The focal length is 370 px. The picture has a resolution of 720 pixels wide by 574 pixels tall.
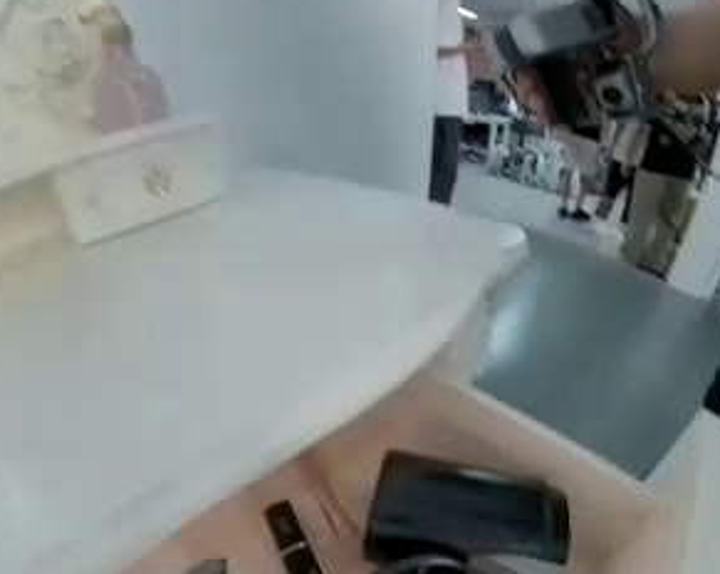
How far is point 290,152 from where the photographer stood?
2.164ft

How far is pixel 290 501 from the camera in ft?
0.789

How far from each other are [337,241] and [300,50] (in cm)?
47.7

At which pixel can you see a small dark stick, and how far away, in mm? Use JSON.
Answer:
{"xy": [295, 552], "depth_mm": 201}

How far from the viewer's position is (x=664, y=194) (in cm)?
249.8

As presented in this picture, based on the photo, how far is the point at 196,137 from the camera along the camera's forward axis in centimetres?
38.0

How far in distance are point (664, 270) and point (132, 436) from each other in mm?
3405

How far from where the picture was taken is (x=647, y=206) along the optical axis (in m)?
2.583

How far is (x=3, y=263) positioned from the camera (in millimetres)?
300

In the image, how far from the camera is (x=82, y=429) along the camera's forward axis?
0.146m

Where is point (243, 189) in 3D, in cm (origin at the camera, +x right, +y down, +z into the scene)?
(-14.6, -12.8, 47.3)

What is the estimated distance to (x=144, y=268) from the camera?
28.5 centimetres

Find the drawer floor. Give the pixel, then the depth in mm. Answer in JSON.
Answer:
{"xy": [600, 523], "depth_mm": 196}

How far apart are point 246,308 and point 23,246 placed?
28.7cm

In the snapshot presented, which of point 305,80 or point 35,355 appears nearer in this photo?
point 35,355

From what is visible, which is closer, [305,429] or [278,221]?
[305,429]

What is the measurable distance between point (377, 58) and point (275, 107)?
268 mm

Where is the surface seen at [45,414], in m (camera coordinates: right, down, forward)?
(-0.166, 0.059, 0.152)

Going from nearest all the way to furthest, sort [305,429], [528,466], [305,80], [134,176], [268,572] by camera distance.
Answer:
[305,429] → [268,572] → [528,466] → [134,176] → [305,80]
